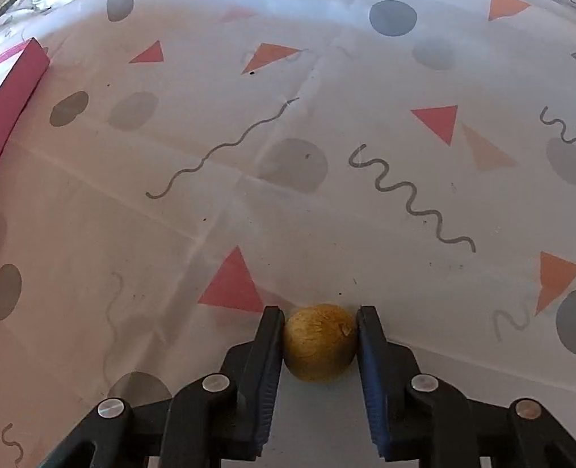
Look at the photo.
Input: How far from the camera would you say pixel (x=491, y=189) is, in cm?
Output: 13.9 centimeters.
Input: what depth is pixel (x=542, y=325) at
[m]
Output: 0.112 meters.
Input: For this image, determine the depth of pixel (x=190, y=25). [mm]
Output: 207 millimeters.
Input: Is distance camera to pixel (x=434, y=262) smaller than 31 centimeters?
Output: Yes.
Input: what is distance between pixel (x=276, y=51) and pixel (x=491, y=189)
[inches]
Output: 5.6 inches.
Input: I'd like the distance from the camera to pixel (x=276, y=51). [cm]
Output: 18.7 centimeters.
